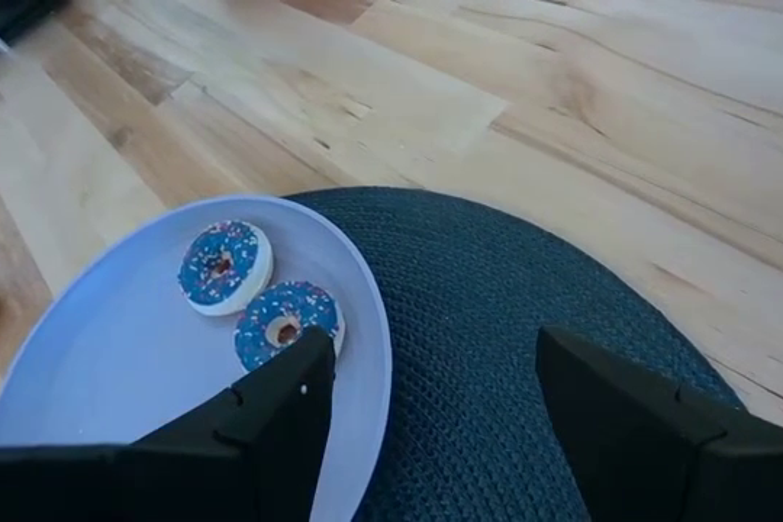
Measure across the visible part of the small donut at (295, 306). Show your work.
True size ~ 4.7 cm
Opposite edges: (235, 331), (341, 315)
Apparent size = sqrt((341 - 235)**2 + (331 - 315)**2) = 107 px
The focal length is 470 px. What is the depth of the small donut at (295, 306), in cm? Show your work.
Depth = focal length * true size / apparent size = 470 * 4.7 / 107 = 20.6 cm
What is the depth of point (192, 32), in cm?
39.2
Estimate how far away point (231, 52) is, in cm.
36.0
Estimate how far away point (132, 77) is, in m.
0.39
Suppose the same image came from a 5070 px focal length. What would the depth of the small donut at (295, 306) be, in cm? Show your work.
Depth = focal length * true size / apparent size = 5070 * 4.7 / 107 = 222.7 cm
